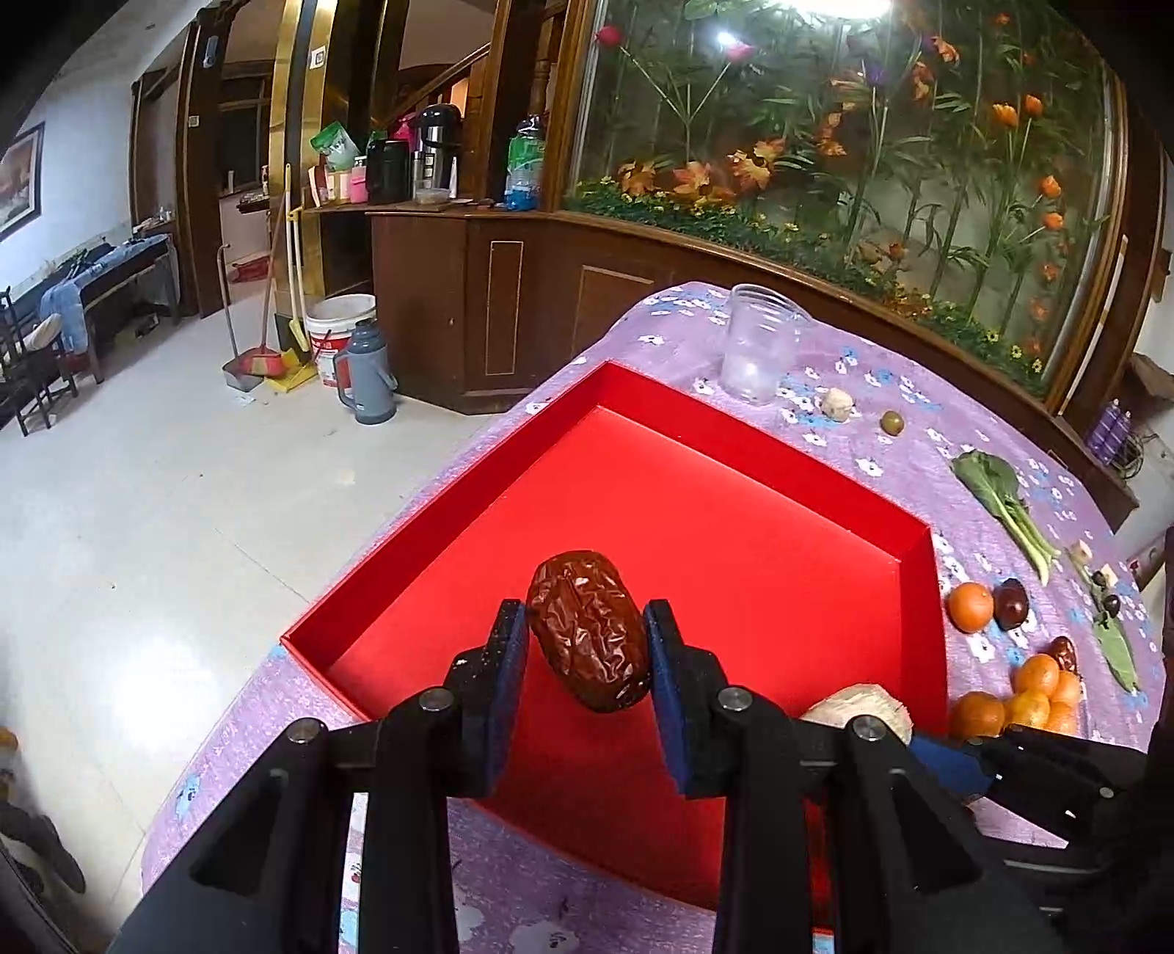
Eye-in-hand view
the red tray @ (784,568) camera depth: 21.8 cm.
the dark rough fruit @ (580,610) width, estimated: 2.5 cm.
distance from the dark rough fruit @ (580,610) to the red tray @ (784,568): 15.5 cm.
